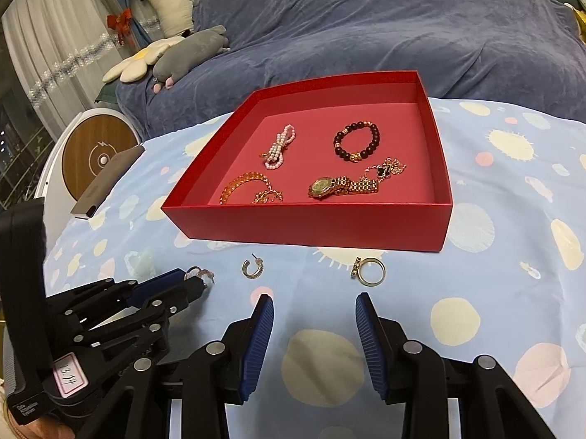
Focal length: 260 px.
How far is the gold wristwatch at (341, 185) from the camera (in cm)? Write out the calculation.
Real size ≈ 6.2 cm
Endpoints: (309, 189), (378, 181)
Size in the image = √((378 − 309)² + (189 − 181)²) = 69 px
Distance from the camera = focal length × real size / size in the image = 260 × 6.2 / 69 = 23.4 cm
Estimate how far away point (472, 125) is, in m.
0.25
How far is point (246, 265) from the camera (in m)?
0.20
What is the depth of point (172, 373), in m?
0.07
